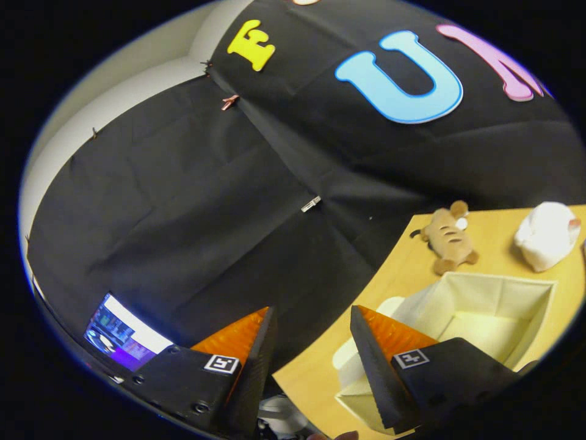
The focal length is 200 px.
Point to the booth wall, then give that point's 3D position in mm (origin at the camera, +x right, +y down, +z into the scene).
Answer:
[191,201], at (-438, -92, 786)

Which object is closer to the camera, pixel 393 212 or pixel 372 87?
pixel 372 87

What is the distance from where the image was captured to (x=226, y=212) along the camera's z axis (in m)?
0.826

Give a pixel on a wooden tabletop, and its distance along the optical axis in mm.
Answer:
(405, 269), 496 mm

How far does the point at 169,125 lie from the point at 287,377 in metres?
1.295

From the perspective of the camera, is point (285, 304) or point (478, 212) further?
point (285, 304)

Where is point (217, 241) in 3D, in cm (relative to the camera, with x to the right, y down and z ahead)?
(-32.1, 10.1, 79.7)

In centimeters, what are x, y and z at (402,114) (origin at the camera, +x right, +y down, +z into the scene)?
(30.8, -36.2, 44.4)

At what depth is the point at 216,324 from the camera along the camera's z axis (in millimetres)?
739

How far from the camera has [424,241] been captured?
52.4cm

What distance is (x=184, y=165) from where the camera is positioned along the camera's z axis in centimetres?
79.6

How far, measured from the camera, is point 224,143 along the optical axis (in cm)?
86.0

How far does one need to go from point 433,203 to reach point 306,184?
0.563 metres

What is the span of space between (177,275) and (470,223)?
3.573 feet

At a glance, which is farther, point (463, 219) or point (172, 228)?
point (172, 228)

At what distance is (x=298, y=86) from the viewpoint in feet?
2.001

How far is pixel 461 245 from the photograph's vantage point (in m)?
0.340

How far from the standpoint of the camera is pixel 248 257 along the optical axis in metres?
0.825

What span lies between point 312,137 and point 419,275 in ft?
2.381
